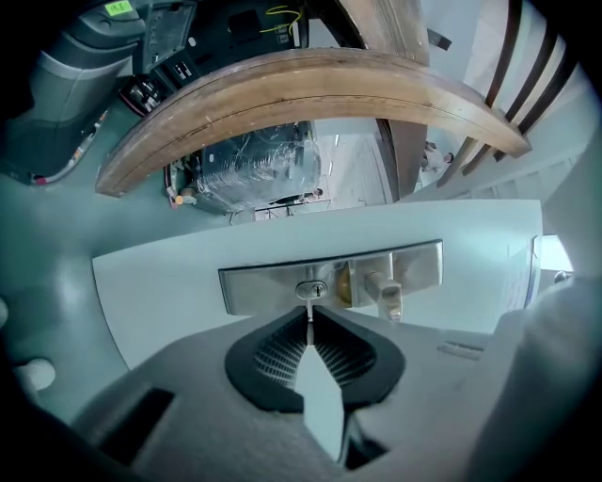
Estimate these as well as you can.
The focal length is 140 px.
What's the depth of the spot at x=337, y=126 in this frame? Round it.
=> 172 cm.
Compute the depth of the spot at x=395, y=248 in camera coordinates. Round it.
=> It's about 16 cm away.
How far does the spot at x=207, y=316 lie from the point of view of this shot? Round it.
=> It's 18 cm away.
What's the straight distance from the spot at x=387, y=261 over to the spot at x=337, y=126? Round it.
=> About 233 cm apart.
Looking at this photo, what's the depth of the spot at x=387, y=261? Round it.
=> 16 cm from the camera.
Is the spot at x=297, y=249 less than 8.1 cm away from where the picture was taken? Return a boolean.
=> false
